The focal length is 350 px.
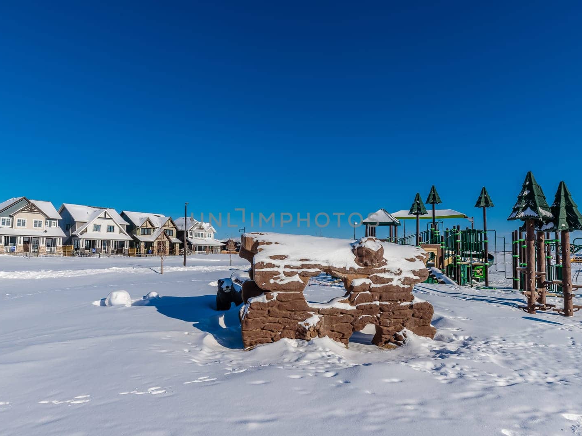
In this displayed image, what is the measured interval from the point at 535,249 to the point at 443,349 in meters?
17.7

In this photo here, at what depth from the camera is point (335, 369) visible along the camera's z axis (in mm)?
4982

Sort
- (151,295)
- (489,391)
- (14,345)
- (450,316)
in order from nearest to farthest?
(489,391)
(14,345)
(450,316)
(151,295)

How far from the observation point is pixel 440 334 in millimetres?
7396

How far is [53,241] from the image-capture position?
4413cm

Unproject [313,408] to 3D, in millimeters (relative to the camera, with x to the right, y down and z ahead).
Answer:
(233, 1954, 3612)

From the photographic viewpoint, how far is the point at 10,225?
4112cm

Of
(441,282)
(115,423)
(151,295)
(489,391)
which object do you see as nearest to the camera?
(115,423)

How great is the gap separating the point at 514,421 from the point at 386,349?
10.7 ft

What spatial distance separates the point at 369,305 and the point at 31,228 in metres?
48.6

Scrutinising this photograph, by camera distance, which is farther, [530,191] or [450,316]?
[530,191]

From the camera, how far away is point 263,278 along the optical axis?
21.3 ft

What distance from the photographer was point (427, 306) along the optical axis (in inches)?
281

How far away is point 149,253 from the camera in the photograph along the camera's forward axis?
165ft

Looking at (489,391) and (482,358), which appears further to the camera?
(482,358)

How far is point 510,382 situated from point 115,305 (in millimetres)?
9365

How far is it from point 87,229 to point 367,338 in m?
47.2

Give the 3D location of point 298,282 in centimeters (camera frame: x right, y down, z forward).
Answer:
(14, 123, 662)

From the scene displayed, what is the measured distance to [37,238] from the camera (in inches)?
1683

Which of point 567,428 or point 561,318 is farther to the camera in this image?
point 561,318

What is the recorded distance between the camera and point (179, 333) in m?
6.89

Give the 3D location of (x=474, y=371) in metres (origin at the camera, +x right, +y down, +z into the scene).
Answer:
(2.58, 2.17, 5.02)

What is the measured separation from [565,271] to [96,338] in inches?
494
